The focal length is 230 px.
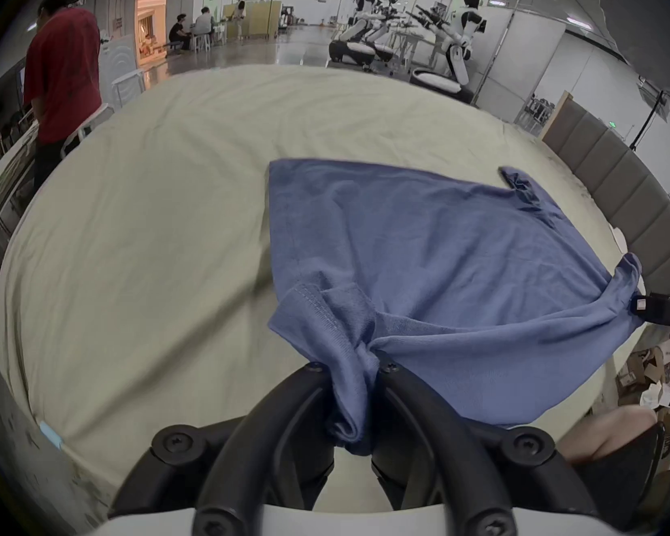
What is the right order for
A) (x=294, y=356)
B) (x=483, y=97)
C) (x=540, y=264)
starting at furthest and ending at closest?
1. (x=483, y=97)
2. (x=540, y=264)
3. (x=294, y=356)

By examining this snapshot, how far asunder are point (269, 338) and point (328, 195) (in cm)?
15.4

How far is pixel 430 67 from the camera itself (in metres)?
3.169

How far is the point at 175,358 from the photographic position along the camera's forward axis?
15.0 centimetres

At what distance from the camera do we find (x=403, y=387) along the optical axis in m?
0.074

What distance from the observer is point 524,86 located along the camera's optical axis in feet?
4.749

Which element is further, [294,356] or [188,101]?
[188,101]

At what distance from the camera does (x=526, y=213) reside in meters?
0.317

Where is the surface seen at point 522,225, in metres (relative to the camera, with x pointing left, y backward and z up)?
(-0.279, -0.264, 0.060)

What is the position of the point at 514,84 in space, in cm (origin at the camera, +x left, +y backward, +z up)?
(-216.3, -158.3, 224.1)

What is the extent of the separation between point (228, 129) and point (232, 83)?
1.160ft

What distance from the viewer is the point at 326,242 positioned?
201 mm

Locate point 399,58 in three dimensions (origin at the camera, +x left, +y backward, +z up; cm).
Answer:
(-116.4, -308.9, 405.3)

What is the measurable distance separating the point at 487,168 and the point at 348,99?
0.373 meters

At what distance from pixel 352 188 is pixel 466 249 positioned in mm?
144

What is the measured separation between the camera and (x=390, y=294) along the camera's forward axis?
0.183m

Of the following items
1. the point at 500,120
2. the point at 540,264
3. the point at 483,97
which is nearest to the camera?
the point at 540,264

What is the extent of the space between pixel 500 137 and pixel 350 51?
11.009 ft

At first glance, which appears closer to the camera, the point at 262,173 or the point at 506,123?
the point at 262,173

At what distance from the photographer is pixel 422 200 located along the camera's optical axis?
0.845 ft

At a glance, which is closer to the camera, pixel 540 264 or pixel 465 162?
pixel 540 264

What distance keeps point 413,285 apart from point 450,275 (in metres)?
0.041

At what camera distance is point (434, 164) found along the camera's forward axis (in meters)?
0.352
